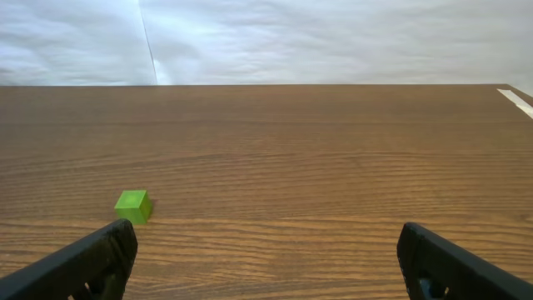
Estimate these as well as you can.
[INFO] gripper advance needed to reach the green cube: 5.9 inches.
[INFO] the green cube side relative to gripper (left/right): Left.
